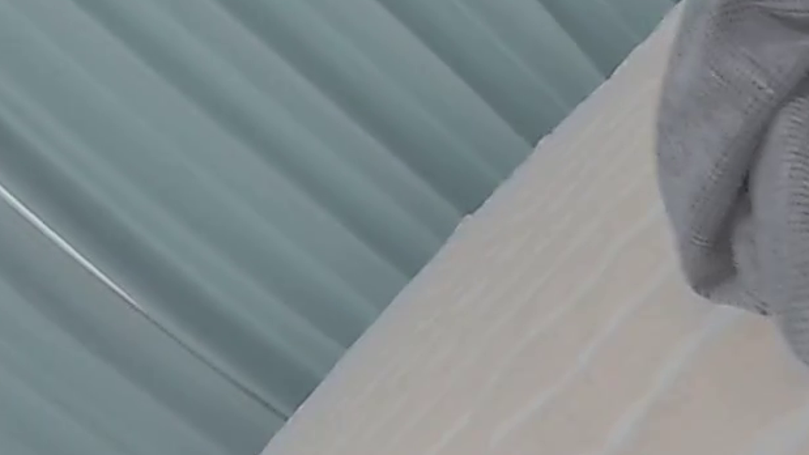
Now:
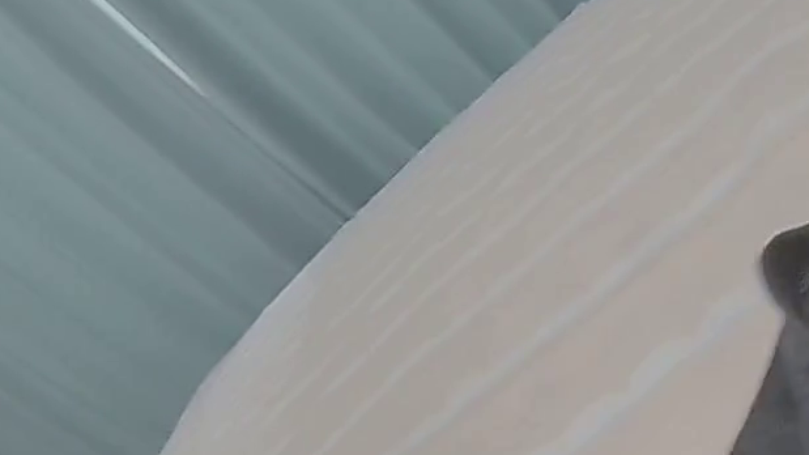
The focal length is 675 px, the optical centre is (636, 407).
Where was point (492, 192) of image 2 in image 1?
[362, 441]
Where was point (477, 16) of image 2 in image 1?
[392, 222]
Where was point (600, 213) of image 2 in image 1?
out of view
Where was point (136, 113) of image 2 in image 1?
[85, 326]
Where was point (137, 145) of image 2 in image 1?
[89, 356]
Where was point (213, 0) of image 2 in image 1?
[148, 222]
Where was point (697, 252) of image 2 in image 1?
out of view
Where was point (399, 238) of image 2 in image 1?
out of view
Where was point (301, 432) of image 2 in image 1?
out of view
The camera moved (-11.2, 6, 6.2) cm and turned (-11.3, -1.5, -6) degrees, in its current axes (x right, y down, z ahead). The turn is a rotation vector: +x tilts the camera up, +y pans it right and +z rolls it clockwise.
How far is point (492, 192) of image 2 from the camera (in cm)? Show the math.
In image 1: (362, 441)
Lens distortion: too large to triangulate
Estimated depth ~ 51.7 cm
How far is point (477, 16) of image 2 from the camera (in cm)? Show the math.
In image 1: (392, 222)
Lens distortion: too large to triangulate
Estimated depth ~ 111.9 cm
